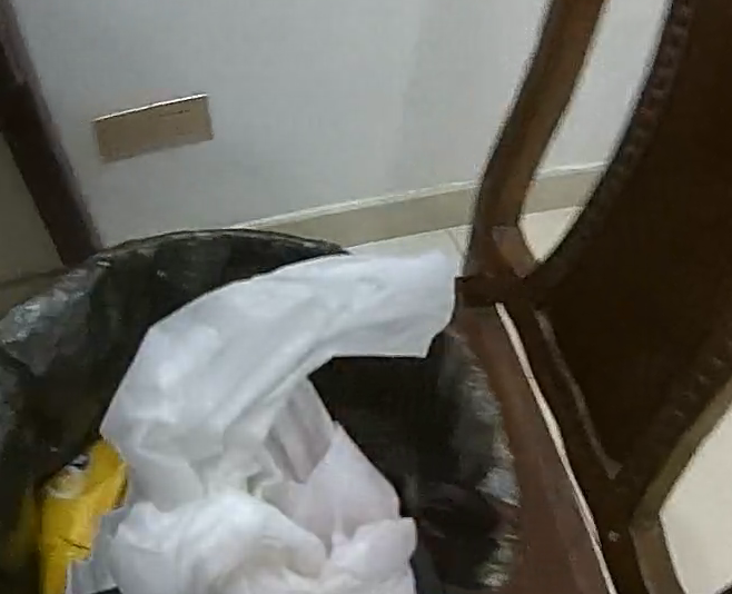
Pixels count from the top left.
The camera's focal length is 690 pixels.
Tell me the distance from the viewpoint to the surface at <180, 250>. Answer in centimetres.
32.4 cm.
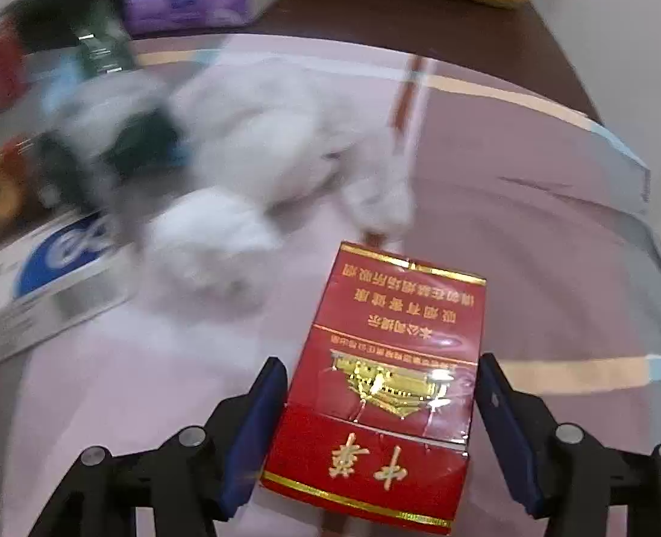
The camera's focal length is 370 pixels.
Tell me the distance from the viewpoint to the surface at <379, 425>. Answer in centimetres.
9.7 cm.
